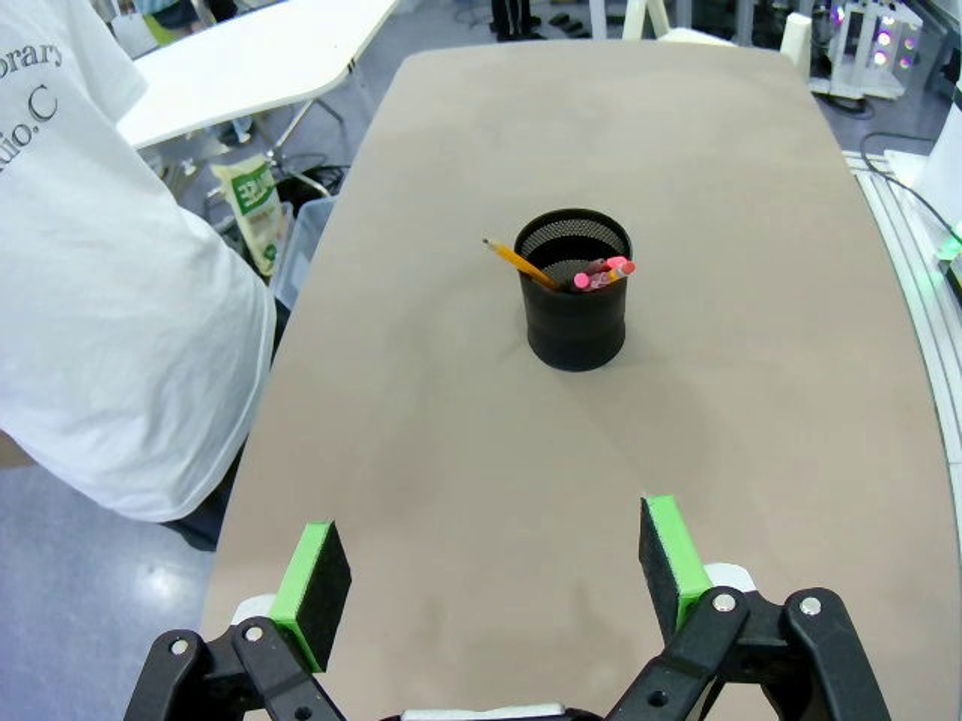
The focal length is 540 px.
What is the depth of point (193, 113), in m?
0.85
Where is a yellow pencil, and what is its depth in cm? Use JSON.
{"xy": [535, 274], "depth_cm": 36.0}
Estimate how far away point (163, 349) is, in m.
0.47
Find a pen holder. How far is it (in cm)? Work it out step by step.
Location: (576, 329)
Opposite edges: (572, 209), (572, 370)
Size in pixels = 370 − 209 = 161 px
Real size ≈ 12.5 cm
Distance = focal length × real size ÷ size in pixels = 540 × 12.5 ÷ 161 = 41.9 cm
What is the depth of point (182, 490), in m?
0.53
